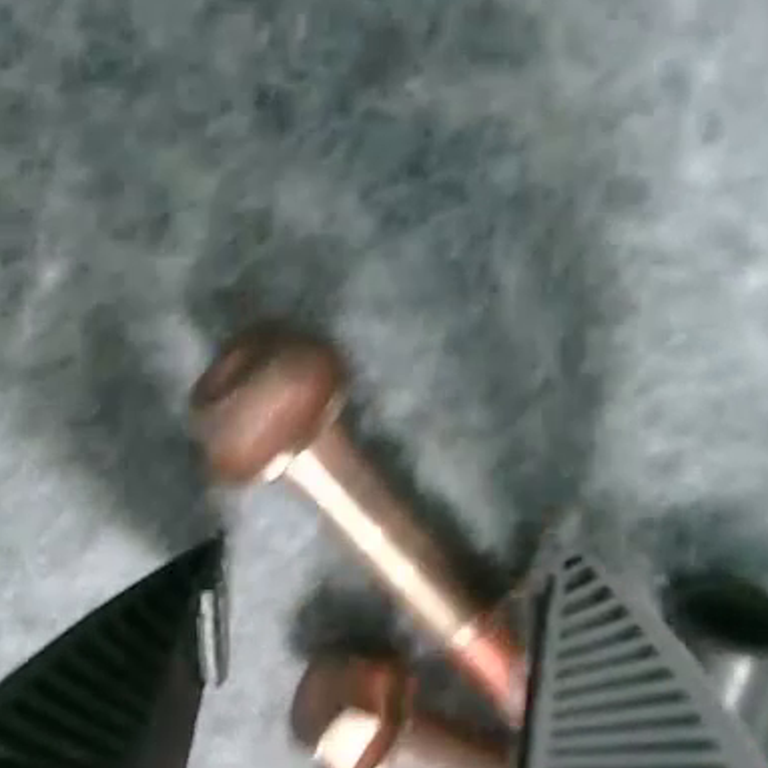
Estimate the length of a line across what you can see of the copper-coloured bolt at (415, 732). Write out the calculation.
Physical size ≈ 3.1 cm
Opposite edges: (290, 716), (499, 744)
Size in the image = √((499 − 290)² + (744 − 716)²) = 211 px
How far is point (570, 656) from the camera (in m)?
0.098
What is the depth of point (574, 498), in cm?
11.9
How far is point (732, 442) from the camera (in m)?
0.115
